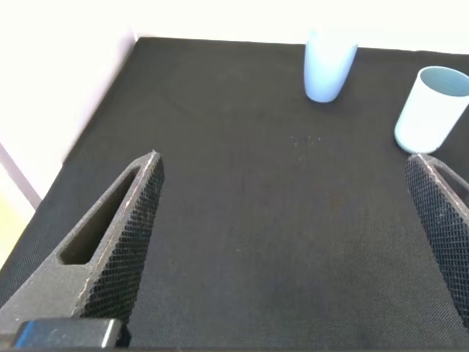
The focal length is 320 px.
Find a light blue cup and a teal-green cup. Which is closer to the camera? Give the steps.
Light blue cup: pixel (329, 69), depth ≈ 47.6 cm
Teal-green cup: pixel (433, 108), depth ≈ 38.9 cm
Comparison: 38.9 < 47.6
Closer to the camera: teal-green cup
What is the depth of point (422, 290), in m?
0.312
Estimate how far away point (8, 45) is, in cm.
34.4
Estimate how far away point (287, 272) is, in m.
0.321
